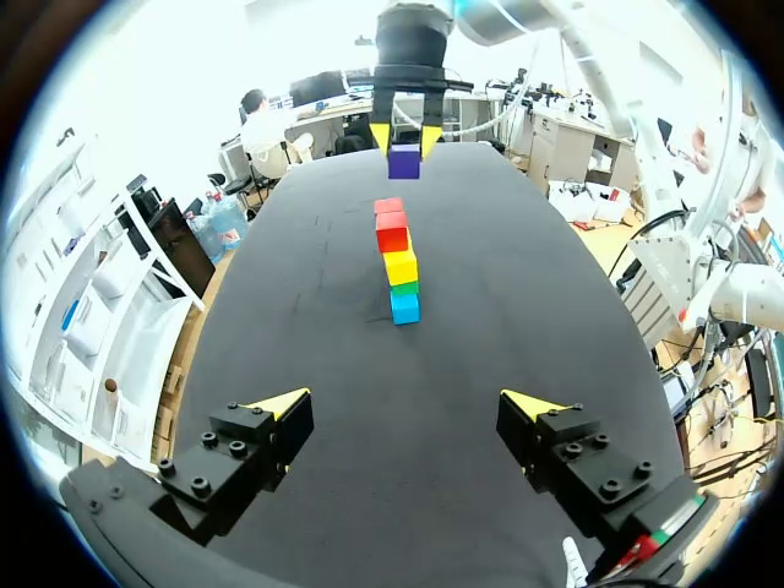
How much distance separates the camera from the yellow cube @ <401, 262>?

25.4 cm

I need the width of the red cube @ <390, 223>.

3.0 cm

between the green cube @ <407, 288> and the purple cube @ <404, 156> which is further from camera

The green cube

